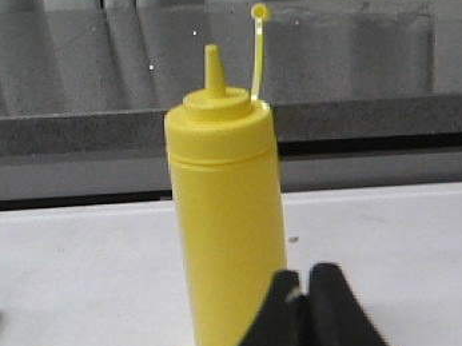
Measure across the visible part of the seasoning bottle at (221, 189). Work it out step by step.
Real size ≈ 6.0 cm
Endpoints: (173, 193), (279, 185)
Apparent size = √((279 − 173)² + (193 − 185)²) = 106 px
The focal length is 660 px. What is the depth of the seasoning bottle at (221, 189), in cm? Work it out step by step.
Depth = focal length × real size / apparent size = 660 × 6.0 / 106 = 37.4 cm
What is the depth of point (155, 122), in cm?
61.1
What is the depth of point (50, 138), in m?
0.612
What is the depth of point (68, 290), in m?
0.507
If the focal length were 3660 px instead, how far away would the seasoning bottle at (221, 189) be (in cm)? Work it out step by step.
Depth = focal length × real size / apparent size = 3660 × 6.0 / 106 = 207.2 cm
